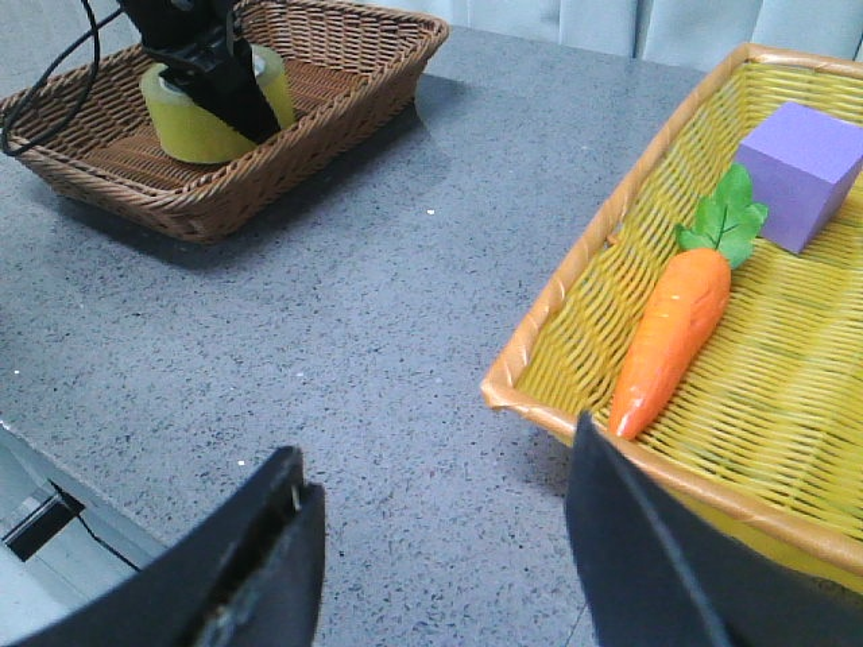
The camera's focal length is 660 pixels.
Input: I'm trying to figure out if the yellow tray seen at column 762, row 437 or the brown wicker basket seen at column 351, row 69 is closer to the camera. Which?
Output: the yellow tray
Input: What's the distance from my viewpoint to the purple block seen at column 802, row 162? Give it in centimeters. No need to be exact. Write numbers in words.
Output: thirty-nine centimetres
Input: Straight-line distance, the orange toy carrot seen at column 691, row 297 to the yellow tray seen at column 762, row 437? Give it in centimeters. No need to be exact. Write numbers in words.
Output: eight centimetres
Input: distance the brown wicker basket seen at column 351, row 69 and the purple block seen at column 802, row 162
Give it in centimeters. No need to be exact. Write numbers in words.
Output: forty-three centimetres
